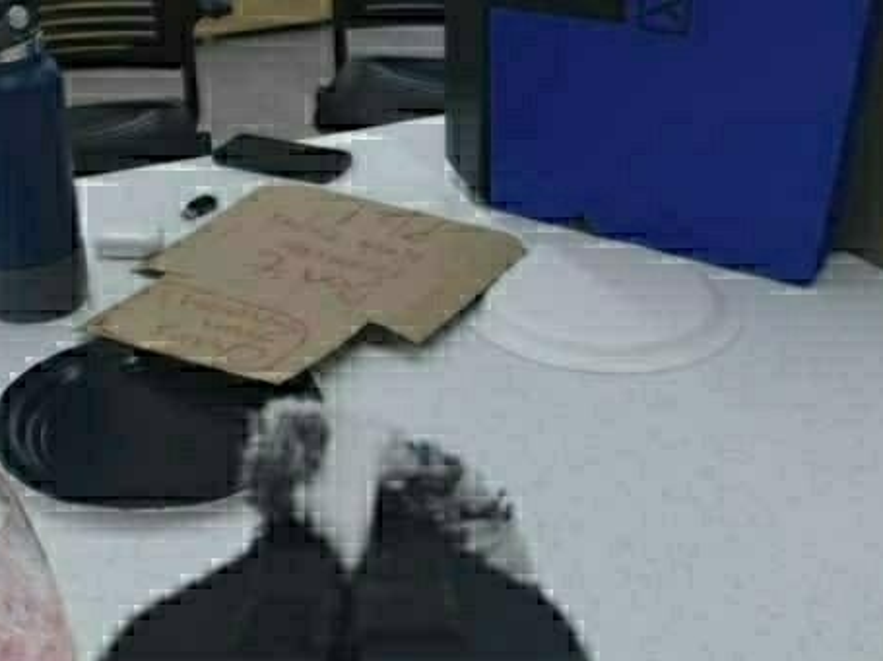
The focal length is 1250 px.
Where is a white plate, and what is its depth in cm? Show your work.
Pixel: (604, 309)
Endpoints: (492, 292), (734, 327)
Size in pixels = √((734 − 492)² + (327 − 292)²) = 245 px
Physical size ≈ 18.5 cm
Depth = focal length × physical size ÷ size in pixels = 1250 × 18.5 ÷ 245 = 94.4 cm
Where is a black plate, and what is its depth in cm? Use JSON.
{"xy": [129, 417], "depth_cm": 83.6}
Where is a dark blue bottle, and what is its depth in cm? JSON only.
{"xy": [12, 163], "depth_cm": 87.3}
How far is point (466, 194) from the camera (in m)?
1.123
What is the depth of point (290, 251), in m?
1.005
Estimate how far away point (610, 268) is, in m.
1.003
